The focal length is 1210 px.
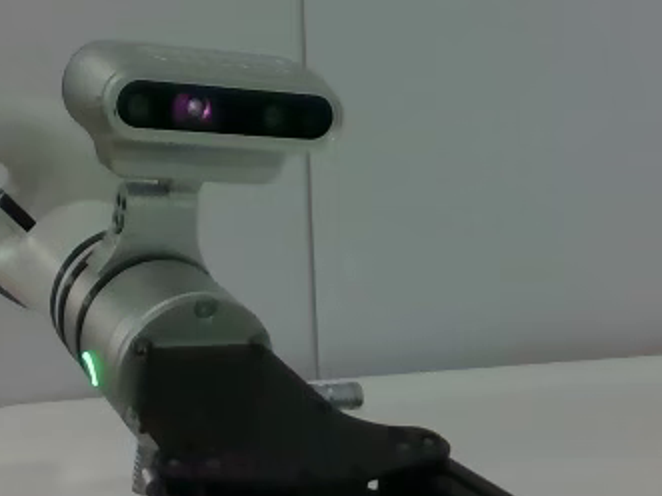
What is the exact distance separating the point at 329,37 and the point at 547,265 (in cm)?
21.2

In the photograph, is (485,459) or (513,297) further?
(513,297)

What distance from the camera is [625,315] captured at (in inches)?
32.29

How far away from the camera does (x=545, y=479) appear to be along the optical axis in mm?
649

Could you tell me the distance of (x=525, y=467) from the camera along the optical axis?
0.663 m

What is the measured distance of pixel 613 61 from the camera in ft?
2.519

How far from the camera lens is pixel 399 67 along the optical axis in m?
0.745

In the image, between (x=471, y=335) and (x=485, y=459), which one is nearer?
(x=485, y=459)

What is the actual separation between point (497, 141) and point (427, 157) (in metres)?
0.046

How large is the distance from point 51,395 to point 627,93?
0.413 metres

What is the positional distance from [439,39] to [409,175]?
88 mm

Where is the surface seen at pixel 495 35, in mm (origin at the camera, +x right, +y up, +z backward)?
(102, 133, -750)

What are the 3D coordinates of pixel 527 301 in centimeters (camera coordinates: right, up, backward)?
(13.0, -3.5, -80.7)

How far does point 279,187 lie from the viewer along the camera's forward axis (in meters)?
0.756

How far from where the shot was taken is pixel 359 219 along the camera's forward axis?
30.37 inches

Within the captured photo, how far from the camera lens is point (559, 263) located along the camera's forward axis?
2.631ft

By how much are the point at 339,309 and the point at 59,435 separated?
0.194 meters

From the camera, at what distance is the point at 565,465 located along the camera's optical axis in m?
0.666

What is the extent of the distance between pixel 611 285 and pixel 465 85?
0.173 metres

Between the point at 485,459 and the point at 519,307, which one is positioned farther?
the point at 519,307

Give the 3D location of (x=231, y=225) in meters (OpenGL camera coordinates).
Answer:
(-0.063, 0.014, -0.759)
